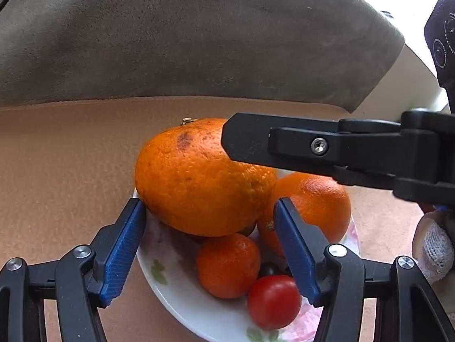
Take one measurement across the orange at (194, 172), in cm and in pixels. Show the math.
Physical size ≈ 6.1 cm
Edge pixels: (157, 135), (248, 226)
Apparent size = √((248 - 157)² + (226 - 135)²) = 129 px
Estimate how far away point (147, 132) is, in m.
0.208
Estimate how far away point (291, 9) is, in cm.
20.5
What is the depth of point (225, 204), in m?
0.102
